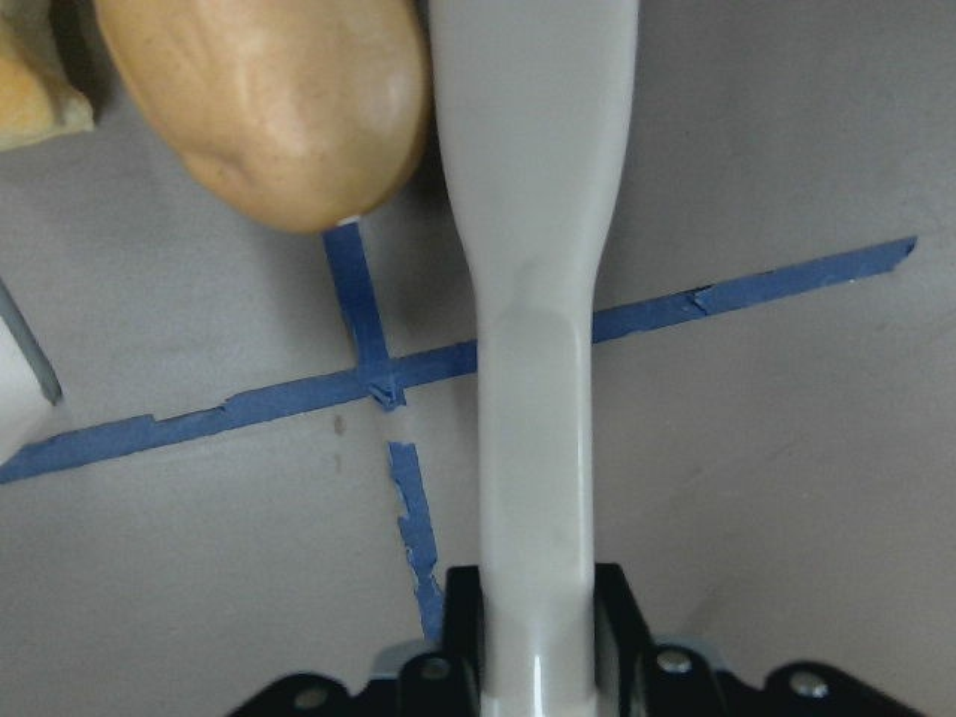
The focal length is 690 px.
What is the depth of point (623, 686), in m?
0.120
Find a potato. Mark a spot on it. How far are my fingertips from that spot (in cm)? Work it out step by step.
Where the fingertips would meet: at (532, 608), depth ≈ 16.0 cm
Potato: at (290, 103), depth ≈ 12.9 cm
Forward = object depth - fingertip depth = 12.9 - 16.0 = -3.1 cm
Right of the fingertips ≈ -4.7 cm
Down from the fingertips ≈ -10.5 cm
Distance = √(forward² + right² + down²) = √((-3.1)² + (-4.7)² + (-10.5)²) = 11.9 cm
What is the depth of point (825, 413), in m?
0.236
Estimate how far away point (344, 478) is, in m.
0.208
